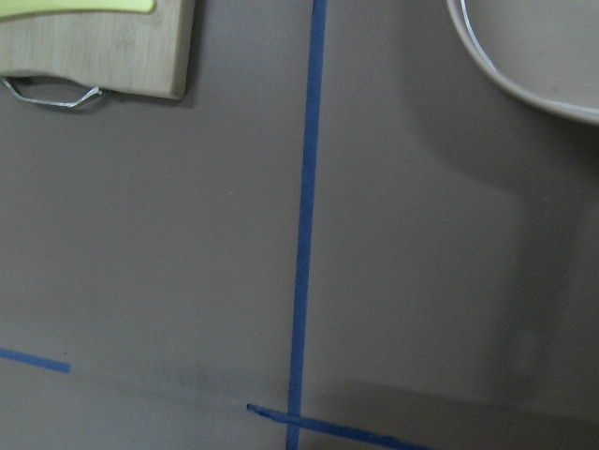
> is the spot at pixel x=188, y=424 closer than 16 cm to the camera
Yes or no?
no
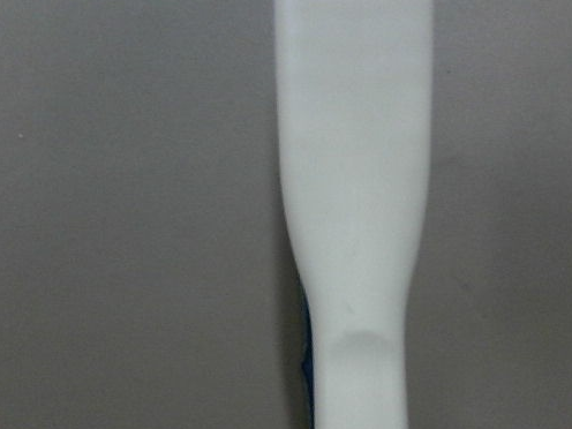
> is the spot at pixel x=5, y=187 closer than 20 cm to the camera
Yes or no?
no
